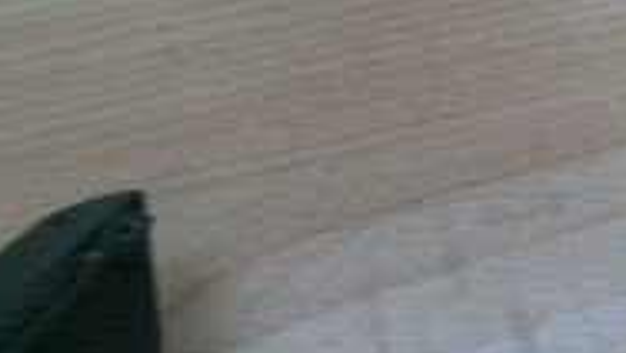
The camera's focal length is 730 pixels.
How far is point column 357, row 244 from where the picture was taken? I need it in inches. roughly 4.1 inches
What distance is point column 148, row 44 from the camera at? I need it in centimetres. roughly 12.7 centimetres
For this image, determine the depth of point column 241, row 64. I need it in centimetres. roughly 12.2 centimetres
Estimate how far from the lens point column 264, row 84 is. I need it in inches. roughly 4.7 inches
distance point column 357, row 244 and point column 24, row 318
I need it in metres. roughly 0.049 metres
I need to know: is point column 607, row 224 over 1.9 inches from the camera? yes
